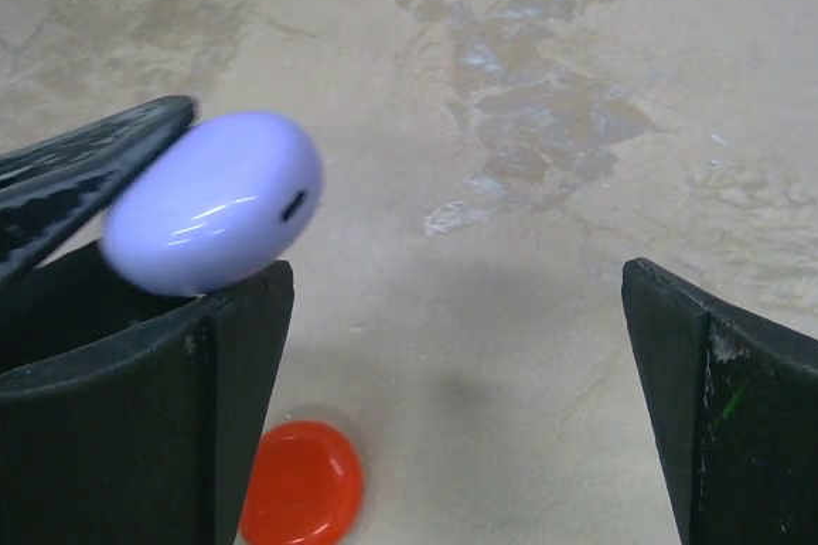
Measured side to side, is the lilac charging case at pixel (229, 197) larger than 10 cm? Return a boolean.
False
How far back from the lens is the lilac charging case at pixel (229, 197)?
The camera is 0.111 m from the lilac charging case at pixel (229, 197).
